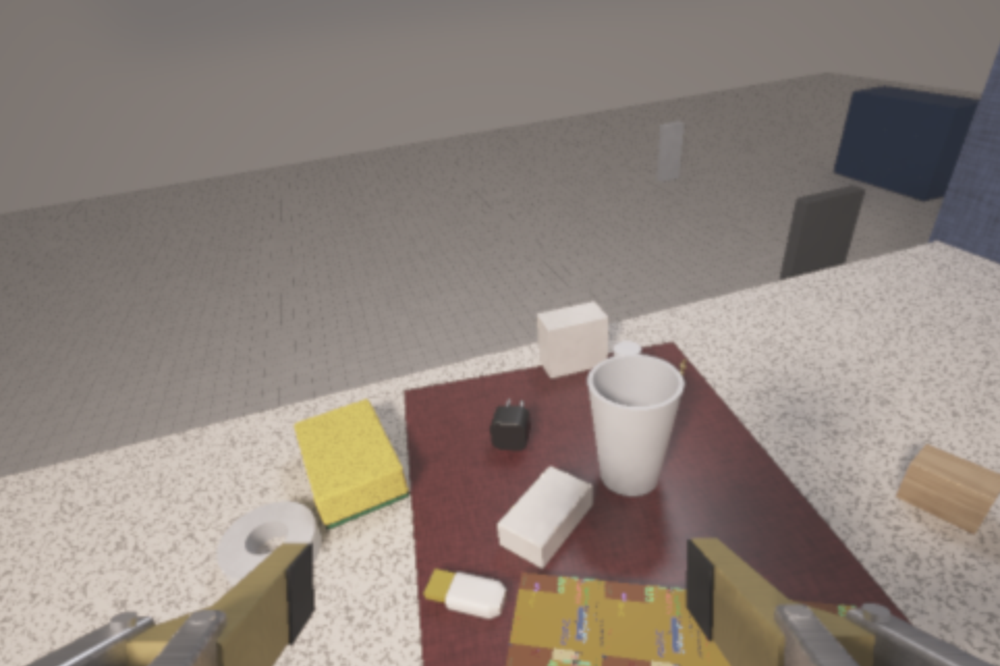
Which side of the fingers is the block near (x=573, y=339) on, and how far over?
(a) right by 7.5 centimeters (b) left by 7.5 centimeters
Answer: a
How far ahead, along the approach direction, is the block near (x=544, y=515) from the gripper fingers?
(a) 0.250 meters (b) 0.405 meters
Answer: a
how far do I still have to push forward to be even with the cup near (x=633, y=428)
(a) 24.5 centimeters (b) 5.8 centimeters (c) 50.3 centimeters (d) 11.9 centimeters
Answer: a
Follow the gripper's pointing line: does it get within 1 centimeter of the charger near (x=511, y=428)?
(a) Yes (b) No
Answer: b
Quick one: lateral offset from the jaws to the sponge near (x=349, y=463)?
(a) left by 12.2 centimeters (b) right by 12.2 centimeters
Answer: a
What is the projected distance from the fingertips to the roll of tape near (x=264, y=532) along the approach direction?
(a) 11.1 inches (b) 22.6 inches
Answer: a
